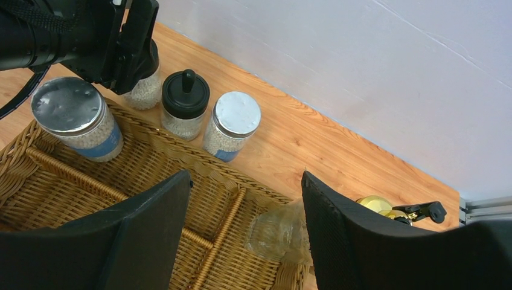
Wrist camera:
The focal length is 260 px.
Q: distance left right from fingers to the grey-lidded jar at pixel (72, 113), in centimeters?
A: Compared with the fingertips, the grey-lidded jar at pixel (72, 113) sits off to the side by 16.4 cm left.
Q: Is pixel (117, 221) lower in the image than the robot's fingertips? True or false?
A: True.
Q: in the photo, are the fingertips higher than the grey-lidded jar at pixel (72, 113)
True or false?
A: False.
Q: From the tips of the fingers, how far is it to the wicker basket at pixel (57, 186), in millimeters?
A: The gap between the jaw tips and the wicker basket at pixel (57, 186) is about 325 mm.
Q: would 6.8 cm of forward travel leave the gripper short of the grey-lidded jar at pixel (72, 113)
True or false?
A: True
